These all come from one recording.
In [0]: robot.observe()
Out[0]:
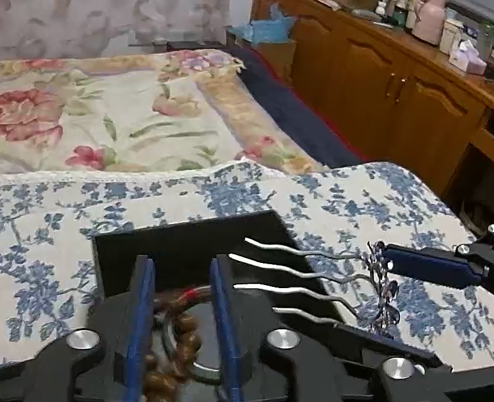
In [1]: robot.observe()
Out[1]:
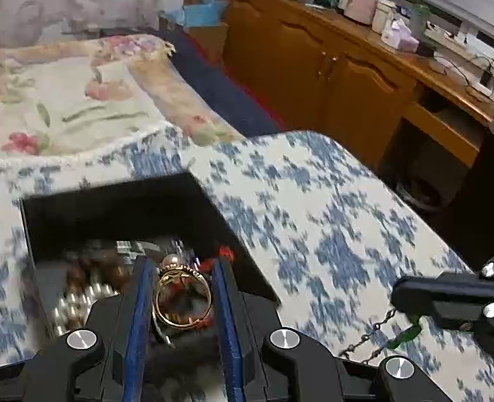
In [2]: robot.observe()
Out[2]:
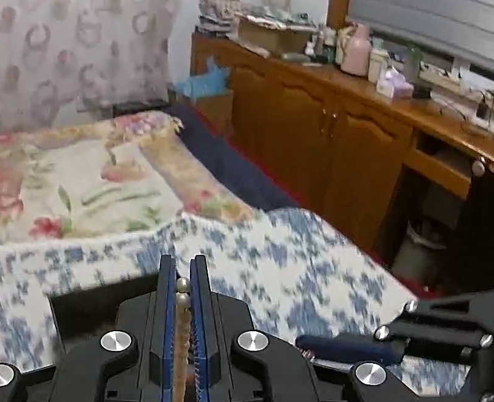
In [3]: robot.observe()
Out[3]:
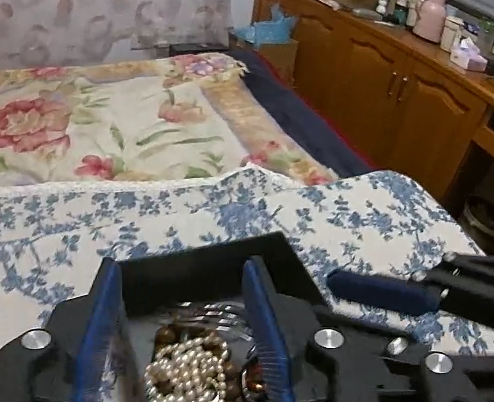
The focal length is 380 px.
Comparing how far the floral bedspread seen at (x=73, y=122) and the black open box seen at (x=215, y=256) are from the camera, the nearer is the black open box.
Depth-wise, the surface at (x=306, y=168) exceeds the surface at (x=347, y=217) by 21.1 in.
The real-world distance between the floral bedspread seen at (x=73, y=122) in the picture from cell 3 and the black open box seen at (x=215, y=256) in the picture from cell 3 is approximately 33.0 in.
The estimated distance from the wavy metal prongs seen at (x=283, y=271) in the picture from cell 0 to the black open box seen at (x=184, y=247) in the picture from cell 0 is 2.7 in.
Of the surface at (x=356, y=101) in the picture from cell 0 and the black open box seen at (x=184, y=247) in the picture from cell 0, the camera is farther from the surface at (x=356, y=101) in the picture from cell 0.
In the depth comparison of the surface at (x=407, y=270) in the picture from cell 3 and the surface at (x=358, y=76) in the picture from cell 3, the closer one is the surface at (x=407, y=270) in the picture from cell 3.
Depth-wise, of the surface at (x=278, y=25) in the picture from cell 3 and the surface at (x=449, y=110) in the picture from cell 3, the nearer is the surface at (x=449, y=110) in the picture from cell 3.
